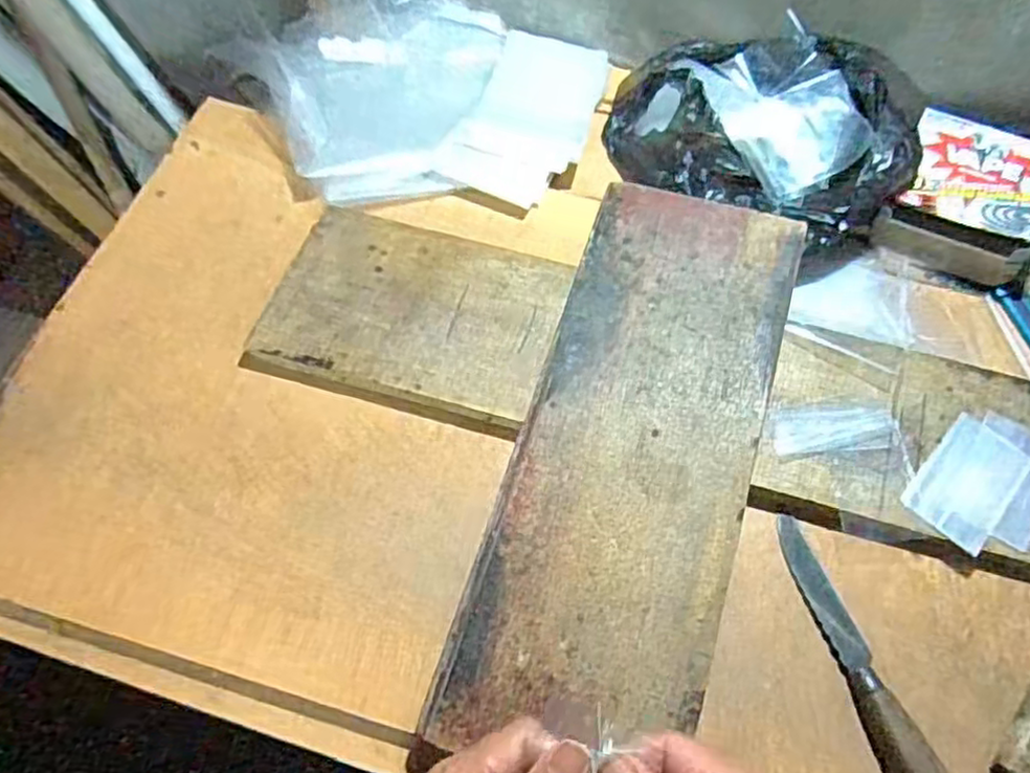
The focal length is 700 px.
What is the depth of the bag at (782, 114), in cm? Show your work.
Edges: (627, 76), (915, 175)
Physical size: about 29.6 cm
Size in the image = sqrt((915 - 627)^2 + (175 - 76)^2) = 305 px
Depth = focal length * physical size / size in the image = 700 * 29.6 / 305 = 67.9 cm
